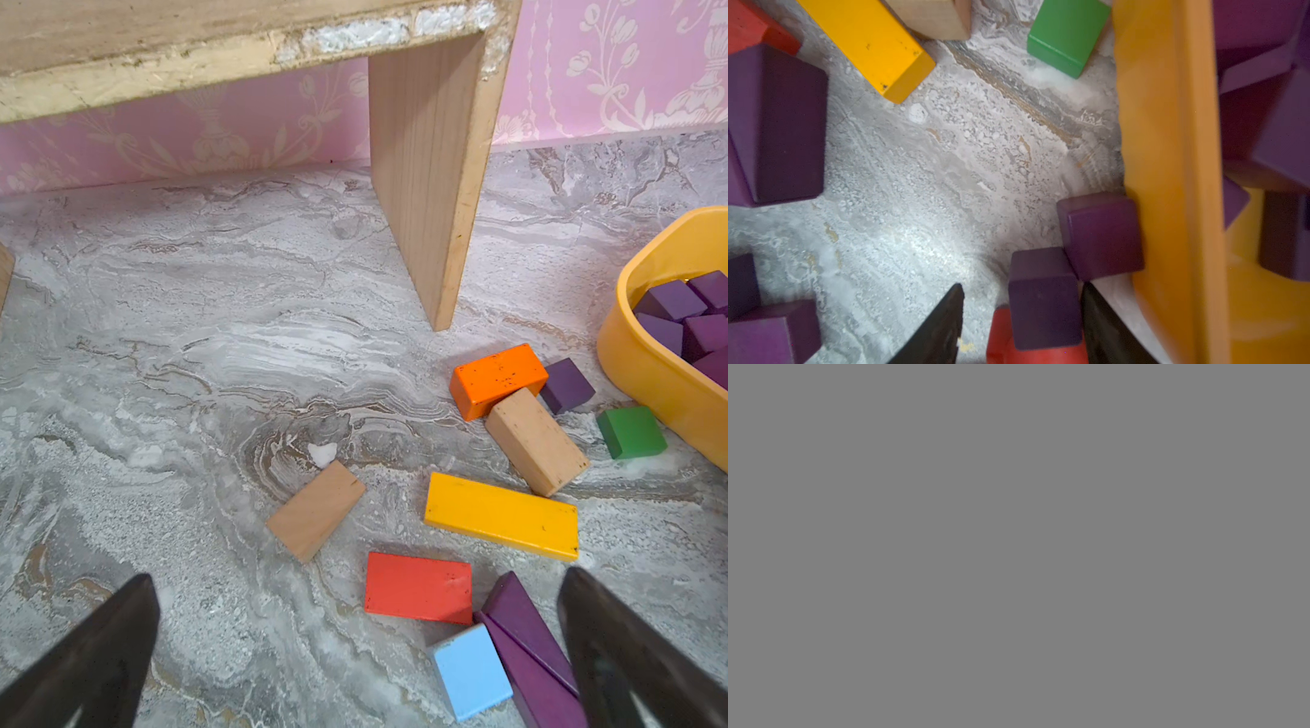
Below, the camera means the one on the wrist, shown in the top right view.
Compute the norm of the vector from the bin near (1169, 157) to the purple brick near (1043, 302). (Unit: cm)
7.0 cm
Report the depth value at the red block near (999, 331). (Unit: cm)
10.3 cm
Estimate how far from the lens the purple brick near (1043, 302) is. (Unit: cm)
8.7 cm
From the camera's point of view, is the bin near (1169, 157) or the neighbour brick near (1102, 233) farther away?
the neighbour brick
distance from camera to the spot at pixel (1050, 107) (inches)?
4.4 in
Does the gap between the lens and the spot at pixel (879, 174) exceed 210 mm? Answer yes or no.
no
